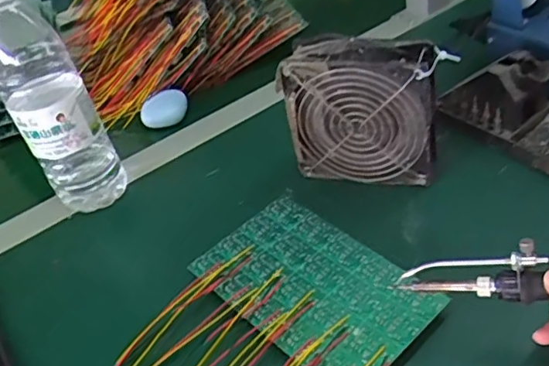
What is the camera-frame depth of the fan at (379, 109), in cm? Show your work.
Edges: (281, 61), (459, 61)
Physical span across the view ≈ 14.9 cm
Apparent span = 459 - 281 = 178 px
Focal length ≈ 580 px
Distance = focal length · physical span / apparent span = 580 · 14.9 / 178 = 48.6 cm
